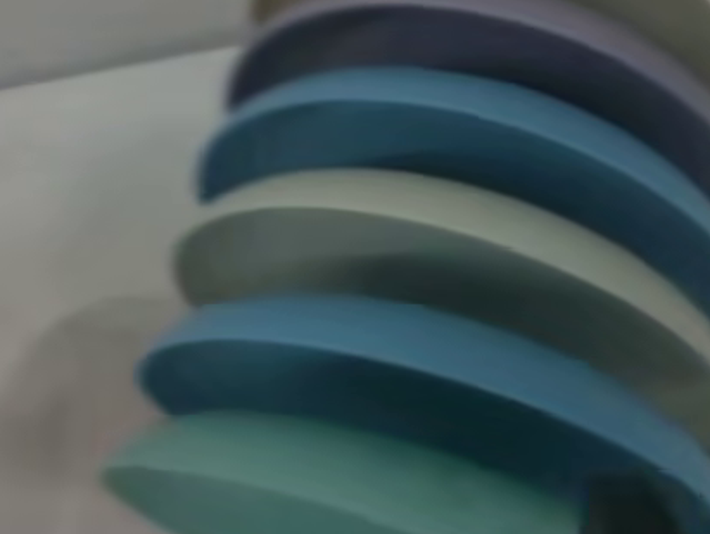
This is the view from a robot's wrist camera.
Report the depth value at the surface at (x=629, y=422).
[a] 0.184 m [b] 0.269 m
b

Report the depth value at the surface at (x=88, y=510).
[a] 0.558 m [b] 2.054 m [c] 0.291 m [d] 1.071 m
a

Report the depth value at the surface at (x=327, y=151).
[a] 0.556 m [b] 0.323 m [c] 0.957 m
b

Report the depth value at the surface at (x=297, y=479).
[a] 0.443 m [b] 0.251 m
b

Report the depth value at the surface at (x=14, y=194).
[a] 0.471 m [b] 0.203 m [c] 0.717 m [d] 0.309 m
c

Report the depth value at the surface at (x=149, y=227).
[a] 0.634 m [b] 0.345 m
a

